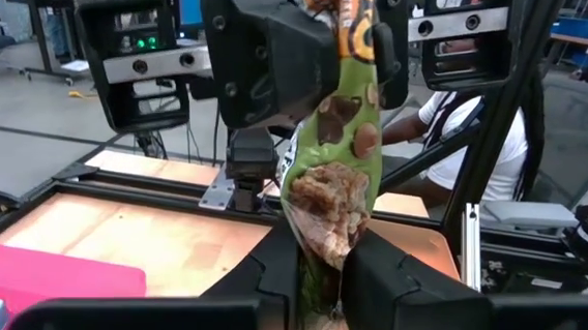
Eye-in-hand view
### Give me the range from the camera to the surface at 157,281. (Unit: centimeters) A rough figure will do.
Roughly 47cm.

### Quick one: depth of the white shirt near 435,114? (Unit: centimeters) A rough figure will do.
Depth: 123cm.

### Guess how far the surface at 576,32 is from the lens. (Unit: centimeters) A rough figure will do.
The depth is 455cm.

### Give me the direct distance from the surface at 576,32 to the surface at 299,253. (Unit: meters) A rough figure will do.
Approximately 6.10m.

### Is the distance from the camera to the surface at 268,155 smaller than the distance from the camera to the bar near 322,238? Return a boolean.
False

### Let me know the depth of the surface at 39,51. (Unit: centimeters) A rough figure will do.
415cm.

